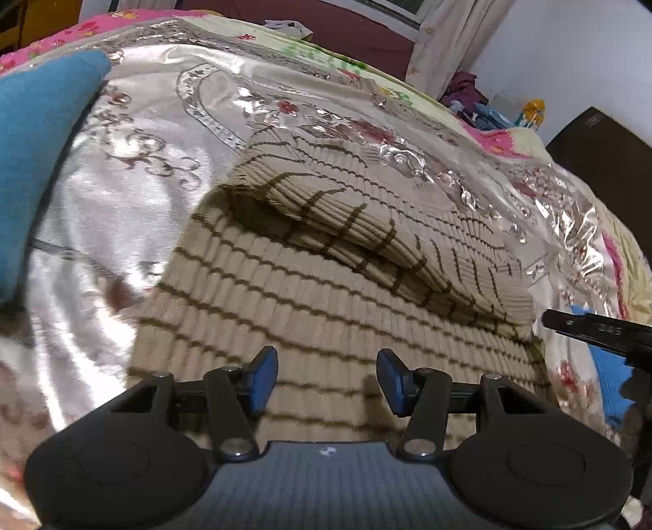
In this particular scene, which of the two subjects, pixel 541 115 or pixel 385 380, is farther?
pixel 541 115

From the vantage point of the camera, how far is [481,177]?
0.645 metres

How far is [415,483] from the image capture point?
0.048m

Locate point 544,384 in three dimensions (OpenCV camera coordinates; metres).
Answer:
(0.222, 0.117, 0.242)

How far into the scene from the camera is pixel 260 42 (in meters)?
0.758

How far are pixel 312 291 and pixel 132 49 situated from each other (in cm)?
49.8

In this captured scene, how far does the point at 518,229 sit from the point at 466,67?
198.6 cm

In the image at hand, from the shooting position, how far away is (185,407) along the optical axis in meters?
0.084

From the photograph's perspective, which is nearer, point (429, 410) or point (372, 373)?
point (429, 410)

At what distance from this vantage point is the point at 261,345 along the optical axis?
15.8 cm

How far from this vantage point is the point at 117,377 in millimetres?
114

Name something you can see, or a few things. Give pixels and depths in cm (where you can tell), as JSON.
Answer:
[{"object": "shiny floral bedspread", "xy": [150, 193], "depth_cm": 19.8}, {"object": "teal cloth", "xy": [29, 130]}, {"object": "dark headboard", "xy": [610, 147]}]

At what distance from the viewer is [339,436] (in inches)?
4.88

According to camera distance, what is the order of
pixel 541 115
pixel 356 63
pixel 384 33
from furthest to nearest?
pixel 384 33 → pixel 541 115 → pixel 356 63

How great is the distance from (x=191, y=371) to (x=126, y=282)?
2.60 inches

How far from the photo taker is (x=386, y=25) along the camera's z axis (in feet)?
5.247

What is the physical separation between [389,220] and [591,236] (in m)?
0.805

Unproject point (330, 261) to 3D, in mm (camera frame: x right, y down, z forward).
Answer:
(3, -3, 227)
